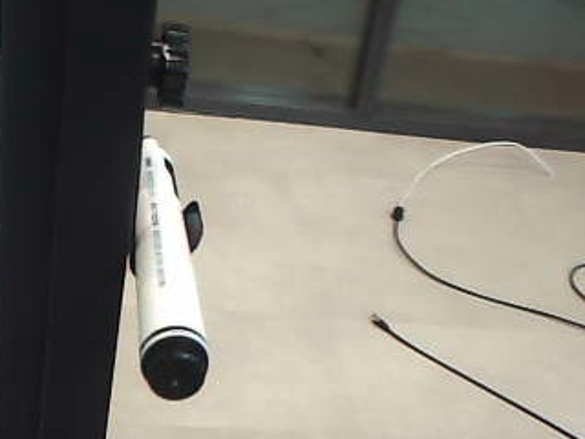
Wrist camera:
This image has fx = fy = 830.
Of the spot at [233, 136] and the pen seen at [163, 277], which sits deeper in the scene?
The spot at [233, 136].
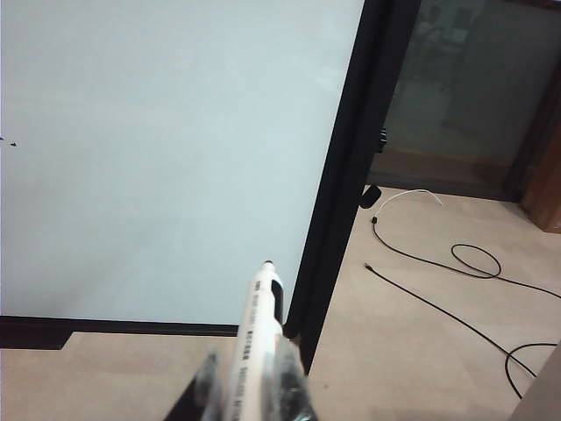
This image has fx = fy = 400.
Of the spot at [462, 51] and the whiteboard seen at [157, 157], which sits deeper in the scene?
The spot at [462, 51].
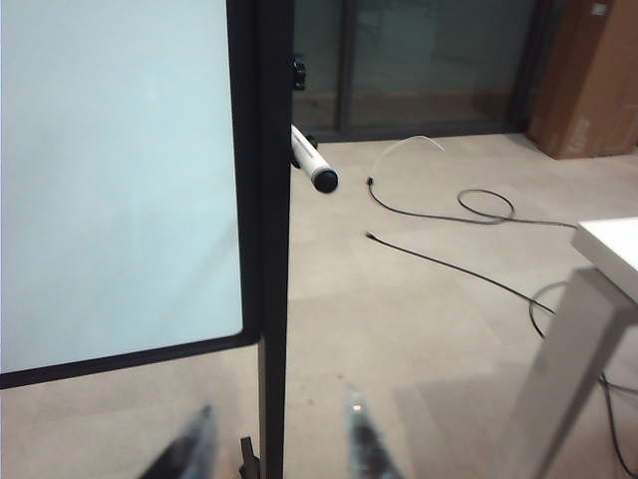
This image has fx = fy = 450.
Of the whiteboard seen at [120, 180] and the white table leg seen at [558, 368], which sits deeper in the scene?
The white table leg.
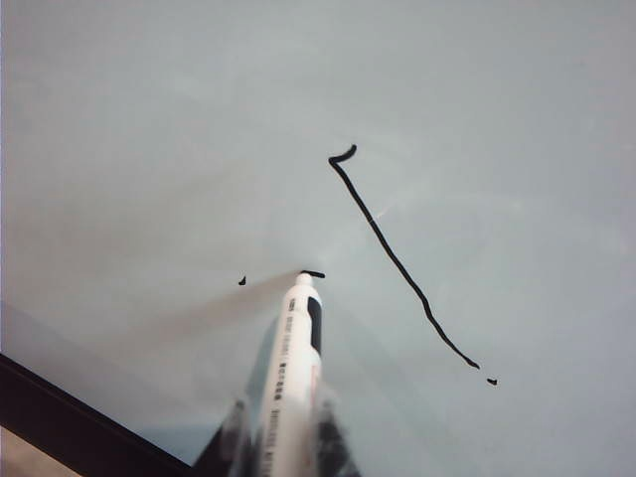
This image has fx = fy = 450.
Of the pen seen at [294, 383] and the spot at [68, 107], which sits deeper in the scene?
The spot at [68, 107].
